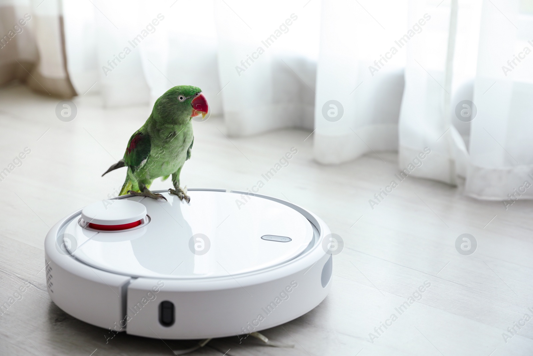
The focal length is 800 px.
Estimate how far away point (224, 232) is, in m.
1.033
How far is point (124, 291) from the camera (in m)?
0.915
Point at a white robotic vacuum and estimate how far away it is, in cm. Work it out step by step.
Position in the image: (188, 264)
Opposite edges: (47, 266), (330, 261)
Apparent size = √((330 − 47)² + (266 − 261)²) = 283 px
Real size ≈ 34.3 cm
Distance from the camera = focal length × real size / apparent size = 800 × 34.3 / 283 = 97.0 cm
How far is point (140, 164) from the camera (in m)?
1.081
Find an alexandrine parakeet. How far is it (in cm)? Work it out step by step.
Position in the image: (162, 143)
Opposite edges: (135, 194), (192, 86)
Apparent size = √((192 − 135)² + (194 − 86)²) = 122 px
Real size ≈ 16.4 cm
Distance from the camera = focal length × real size / apparent size = 800 × 16.4 / 122 = 107.5 cm
